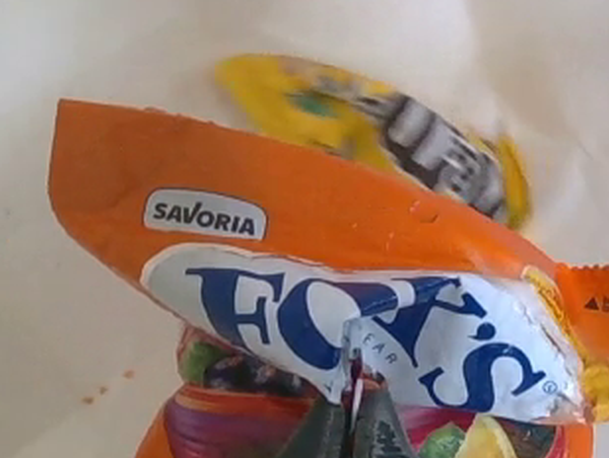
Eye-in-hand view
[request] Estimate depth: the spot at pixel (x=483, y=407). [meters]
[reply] 0.141 meters
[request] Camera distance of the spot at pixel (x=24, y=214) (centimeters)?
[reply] 29.9 centimeters
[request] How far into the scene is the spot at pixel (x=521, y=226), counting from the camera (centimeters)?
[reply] 28.0 centimeters
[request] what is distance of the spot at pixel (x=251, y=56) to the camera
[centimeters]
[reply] 29.7 centimeters
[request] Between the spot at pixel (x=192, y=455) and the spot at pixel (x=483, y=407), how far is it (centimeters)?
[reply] 5.5 centimeters
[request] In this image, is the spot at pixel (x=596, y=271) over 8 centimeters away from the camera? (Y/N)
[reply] Y
